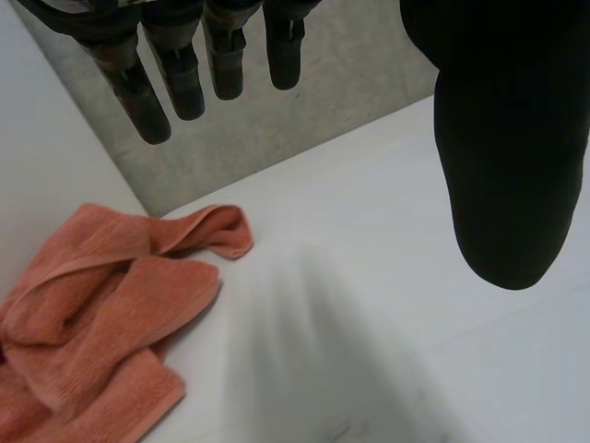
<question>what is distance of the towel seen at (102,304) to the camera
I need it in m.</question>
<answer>Approximately 0.300 metres.</answer>
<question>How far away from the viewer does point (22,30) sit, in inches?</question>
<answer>Approximately 21.9 inches.</answer>
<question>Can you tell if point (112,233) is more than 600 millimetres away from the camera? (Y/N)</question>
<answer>N</answer>
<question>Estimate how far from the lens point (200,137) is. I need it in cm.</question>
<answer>Close to 67.7 centimetres.</answer>
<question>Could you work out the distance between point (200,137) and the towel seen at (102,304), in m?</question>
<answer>About 0.442 metres apart.</answer>
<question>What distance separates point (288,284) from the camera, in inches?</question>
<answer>About 12.8 inches from the camera.</answer>
